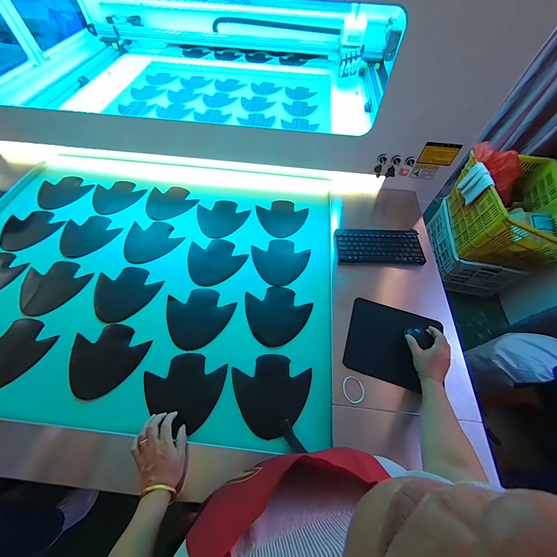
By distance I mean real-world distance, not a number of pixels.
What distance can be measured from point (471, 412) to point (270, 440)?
0.486 meters

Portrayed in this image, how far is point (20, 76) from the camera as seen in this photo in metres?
1.336

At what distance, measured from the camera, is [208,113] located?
135.0 cm

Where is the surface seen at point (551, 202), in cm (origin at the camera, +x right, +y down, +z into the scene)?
(152.7, -42.3, 134.3)

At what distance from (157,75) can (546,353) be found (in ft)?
8.670

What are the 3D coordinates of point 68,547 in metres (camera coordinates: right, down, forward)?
(-0.846, 1.083, 0.966)

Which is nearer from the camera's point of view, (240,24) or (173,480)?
(173,480)

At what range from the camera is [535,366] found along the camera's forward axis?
95.9cm

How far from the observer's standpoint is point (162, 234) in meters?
0.863

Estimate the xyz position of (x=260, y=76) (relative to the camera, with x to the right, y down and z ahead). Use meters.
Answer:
(-0.120, -1.367, 1.623)

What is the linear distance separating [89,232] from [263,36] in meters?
2.010

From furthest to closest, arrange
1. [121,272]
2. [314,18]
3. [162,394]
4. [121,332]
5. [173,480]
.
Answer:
[314,18] > [121,272] > [121,332] > [162,394] > [173,480]

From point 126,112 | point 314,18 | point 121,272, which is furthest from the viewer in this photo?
point 314,18

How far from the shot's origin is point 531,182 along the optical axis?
1423 mm

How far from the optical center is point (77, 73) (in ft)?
4.906

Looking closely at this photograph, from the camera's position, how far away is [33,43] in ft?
4.529

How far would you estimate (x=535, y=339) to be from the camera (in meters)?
1.064

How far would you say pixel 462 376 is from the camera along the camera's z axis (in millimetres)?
617

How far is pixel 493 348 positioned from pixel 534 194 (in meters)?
1.025

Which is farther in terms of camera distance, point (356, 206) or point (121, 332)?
point (356, 206)

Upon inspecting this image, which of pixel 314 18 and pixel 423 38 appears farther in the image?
pixel 314 18

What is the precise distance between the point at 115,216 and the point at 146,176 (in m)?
0.238

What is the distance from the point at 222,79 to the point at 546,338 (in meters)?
2.299
